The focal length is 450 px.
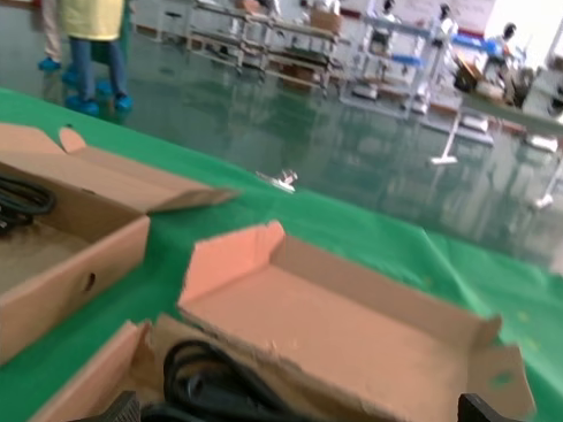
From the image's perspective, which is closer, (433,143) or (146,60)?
(433,143)

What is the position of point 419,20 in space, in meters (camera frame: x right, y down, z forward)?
(1.541, -2.131, 5.028)

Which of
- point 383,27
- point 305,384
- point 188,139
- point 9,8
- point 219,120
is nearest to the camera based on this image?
point 305,384

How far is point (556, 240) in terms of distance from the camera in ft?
8.755

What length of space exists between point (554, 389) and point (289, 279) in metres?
0.266

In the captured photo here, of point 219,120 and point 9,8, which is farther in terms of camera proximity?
point 9,8

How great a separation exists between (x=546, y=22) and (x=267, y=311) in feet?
17.365

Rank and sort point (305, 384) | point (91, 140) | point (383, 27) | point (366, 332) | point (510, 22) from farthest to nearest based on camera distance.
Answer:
1. point (383, 27)
2. point (510, 22)
3. point (91, 140)
4. point (366, 332)
5. point (305, 384)

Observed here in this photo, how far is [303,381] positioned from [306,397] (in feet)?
0.034

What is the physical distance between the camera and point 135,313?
383 millimetres

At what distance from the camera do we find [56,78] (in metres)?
3.954

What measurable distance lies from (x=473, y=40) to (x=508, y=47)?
1.469ft

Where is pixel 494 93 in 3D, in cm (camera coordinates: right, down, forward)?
(142.6, -78.6, 300.4)

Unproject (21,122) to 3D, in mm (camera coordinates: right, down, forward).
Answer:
(-427, -145, 741)

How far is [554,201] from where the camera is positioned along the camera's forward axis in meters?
3.318

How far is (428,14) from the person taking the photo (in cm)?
498.7

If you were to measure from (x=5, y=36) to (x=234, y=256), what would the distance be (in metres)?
5.746

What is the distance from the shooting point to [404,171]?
129.96 inches

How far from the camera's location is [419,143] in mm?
4123

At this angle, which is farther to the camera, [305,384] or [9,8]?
[9,8]

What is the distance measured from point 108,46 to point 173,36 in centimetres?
306.6

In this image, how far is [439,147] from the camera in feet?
13.378

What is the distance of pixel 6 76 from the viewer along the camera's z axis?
3.742 meters
